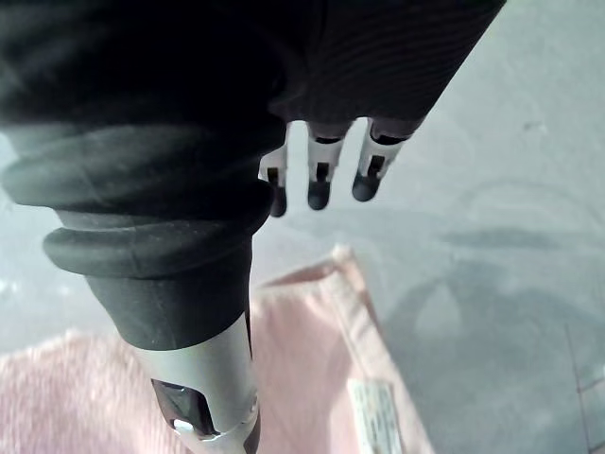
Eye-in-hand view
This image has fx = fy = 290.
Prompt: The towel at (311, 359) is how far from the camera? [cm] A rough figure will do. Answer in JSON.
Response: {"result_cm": 21}

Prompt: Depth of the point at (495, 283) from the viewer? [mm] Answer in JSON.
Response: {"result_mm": 264}

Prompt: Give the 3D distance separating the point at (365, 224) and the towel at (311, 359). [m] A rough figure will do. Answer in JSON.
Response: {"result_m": 0.11}

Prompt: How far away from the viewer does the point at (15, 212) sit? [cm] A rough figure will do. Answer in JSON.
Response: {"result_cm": 17}

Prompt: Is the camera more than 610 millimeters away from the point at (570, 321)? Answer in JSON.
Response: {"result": false}

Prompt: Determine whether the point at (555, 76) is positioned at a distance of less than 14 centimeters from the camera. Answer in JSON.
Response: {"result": false}

